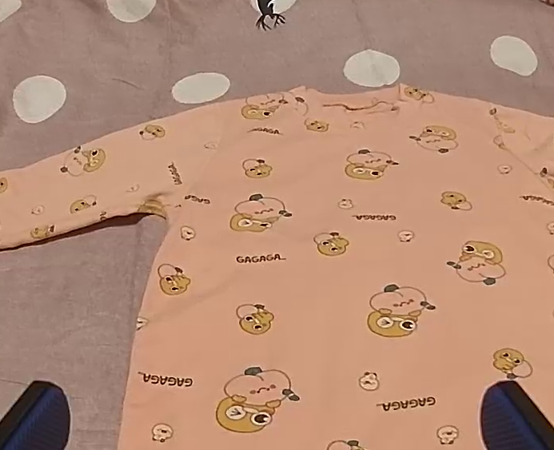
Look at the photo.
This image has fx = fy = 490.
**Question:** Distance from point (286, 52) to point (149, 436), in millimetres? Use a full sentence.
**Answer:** Point (286, 52) lies at a distance from point (149, 436) of about 478 mm.

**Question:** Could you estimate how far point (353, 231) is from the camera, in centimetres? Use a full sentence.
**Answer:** Point (353, 231) appears at a camera distance of 38.3 cm.

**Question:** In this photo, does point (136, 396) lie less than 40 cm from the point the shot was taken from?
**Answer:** yes

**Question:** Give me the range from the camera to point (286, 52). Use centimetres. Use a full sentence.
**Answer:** Point (286, 52) is at a depth of 58.9 cm.

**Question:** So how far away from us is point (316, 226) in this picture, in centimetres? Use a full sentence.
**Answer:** Point (316, 226) appears at a camera distance of 38.9 cm.

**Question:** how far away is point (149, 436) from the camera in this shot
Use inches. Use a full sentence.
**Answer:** Point (149, 436) sits 10.5 in from the camera.

